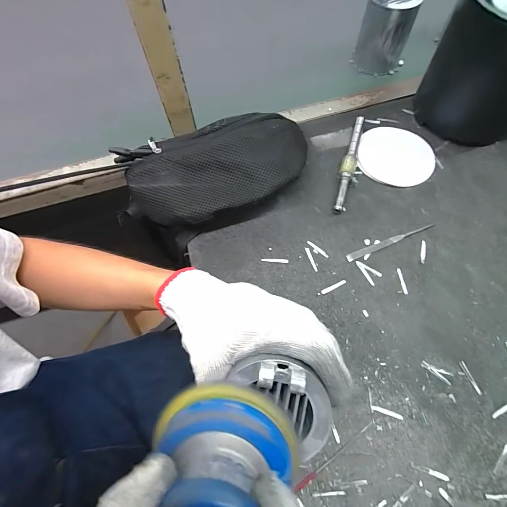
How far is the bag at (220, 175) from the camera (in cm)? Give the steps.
Opposite edges: (129, 192), (307, 145)
True size across the line of sight ≈ 26.5 cm
Size in the image = √((307 − 129)² + (192 − 145)²) = 184 px
Focal length ≈ 290 px
Distance from the camera = focal length × true size ÷ size in the image = 290 × 26.5 ÷ 184 = 41.8 cm
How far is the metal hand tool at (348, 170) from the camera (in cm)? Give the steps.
Opposite edges: (361, 116), (336, 213)
True size across the line of sight ≈ 15.9 cm
Size in the image = √((361 − 336)² + (213 − 116)²) = 100 px
Distance from the camera = focal length × true size ÷ size in the image = 290 × 15.9 ÷ 100 = 46.1 cm
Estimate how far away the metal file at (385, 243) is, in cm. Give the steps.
Opposite edges: (346, 259), (431, 224)
True size across the line of sight ≈ 12.8 cm
Size in the image = √((431 − 346)² + (259 − 224)²) = 92 px
Distance from the camera = focal length × true size ÷ size in the image = 290 × 12.8 ÷ 92 = 40.3 cm
